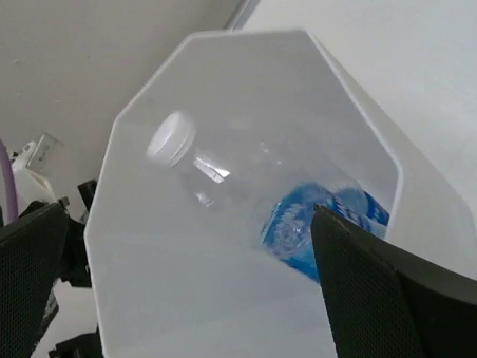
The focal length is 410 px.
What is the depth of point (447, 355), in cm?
6.6
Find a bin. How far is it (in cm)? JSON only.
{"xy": [215, 328], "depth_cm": 31.1}
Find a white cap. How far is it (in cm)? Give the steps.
Pixel: (175, 134)
Edges: (155, 162), (189, 116)
Span in pixels = sqrt((189 - 155)**2 + (162 - 116)**2) = 57 px
True span ~ 4.4 cm
Distance = focal length * true span / span in pixels = 410 * 4.4 / 57 = 31.6 cm
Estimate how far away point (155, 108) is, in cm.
29.8
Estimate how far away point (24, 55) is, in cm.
58.8
